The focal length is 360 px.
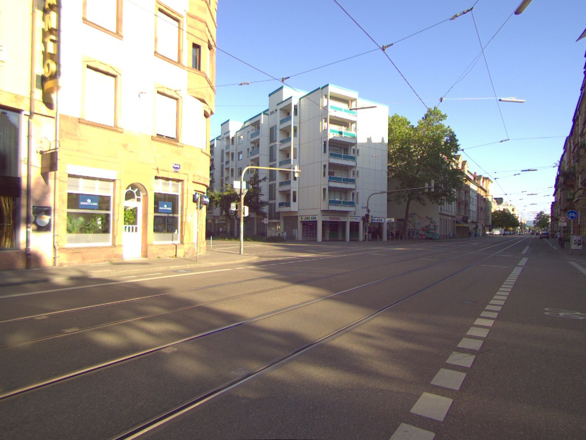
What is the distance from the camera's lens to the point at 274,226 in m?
46.2

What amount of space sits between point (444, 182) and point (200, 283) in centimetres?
5399

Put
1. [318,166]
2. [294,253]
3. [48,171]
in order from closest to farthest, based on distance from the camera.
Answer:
[48,171], [294,253], [318,166]

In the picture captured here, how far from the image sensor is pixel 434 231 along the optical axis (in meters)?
61.5

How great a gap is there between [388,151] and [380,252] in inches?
1442

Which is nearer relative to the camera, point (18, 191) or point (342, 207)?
point (18, 191)

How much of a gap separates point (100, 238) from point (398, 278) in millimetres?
11183

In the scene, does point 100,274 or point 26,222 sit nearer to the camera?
point 100,274

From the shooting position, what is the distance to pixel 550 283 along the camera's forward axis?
9.66 m

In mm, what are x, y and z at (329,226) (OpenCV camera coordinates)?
(6207, 975, 60940)

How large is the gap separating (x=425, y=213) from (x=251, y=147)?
31533 millimetres

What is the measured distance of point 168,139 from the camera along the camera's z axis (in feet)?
52.9

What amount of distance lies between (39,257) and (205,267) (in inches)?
216

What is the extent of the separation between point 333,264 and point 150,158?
8.89 metres

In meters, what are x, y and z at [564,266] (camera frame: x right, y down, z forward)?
(10.78, 1.77, 14.58)

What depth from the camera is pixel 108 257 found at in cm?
1373

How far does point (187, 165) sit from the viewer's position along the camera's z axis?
56.2 ft

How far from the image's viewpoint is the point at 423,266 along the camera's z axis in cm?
1416

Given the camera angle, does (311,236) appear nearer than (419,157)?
Yes

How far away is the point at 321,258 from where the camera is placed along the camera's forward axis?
16876 millimetres

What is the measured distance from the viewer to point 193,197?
17.8 m

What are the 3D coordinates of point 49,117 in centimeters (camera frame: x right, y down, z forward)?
(-827, -335, 1208)

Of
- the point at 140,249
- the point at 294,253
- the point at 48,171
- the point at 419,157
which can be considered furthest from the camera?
the point at 419,157
